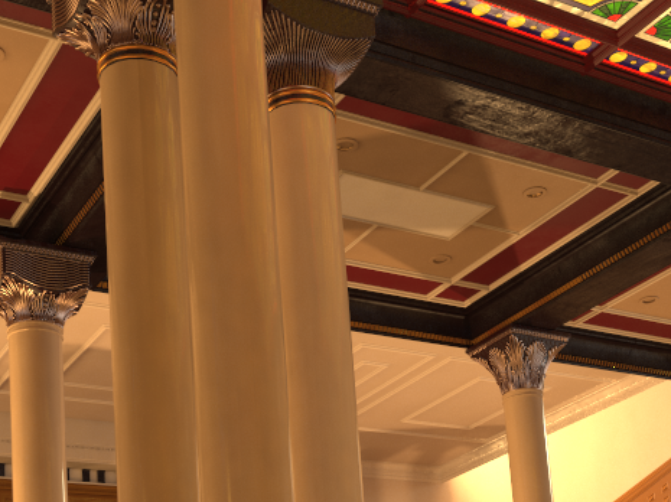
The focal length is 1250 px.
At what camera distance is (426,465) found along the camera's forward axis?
16.3 metres

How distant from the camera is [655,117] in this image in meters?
8.23

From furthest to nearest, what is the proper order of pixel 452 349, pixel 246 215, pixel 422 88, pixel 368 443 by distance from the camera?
pixel 368 443 → pixel 452 349 → pixel 422 88 → pixel 246 215

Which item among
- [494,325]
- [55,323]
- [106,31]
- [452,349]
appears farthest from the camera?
[452,349]

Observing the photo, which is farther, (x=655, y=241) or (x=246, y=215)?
(x=655, y=241)

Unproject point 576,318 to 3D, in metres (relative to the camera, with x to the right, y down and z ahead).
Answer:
(2.20, 0.59, 11.65)

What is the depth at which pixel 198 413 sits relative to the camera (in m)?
4.74

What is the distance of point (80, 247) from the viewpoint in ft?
29.5

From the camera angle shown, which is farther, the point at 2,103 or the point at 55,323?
the point at 55,323

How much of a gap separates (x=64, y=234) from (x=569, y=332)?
500cm

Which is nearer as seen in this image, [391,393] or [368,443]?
[391,393]

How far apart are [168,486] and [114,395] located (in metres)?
0.51

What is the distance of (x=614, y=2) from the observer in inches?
292

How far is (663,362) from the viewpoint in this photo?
12.5m

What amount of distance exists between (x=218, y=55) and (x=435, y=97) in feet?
8.45

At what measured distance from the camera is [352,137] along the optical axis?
8.56 metres

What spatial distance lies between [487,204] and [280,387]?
498 cm

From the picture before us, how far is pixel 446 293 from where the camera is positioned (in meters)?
10.9

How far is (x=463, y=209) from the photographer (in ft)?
31.4

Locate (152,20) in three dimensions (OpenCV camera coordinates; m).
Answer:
(-0.83, -0.98, 6.16)

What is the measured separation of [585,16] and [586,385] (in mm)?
7000

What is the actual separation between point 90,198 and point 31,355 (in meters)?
1.12

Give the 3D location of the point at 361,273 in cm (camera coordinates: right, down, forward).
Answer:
(20, 18, 1045)
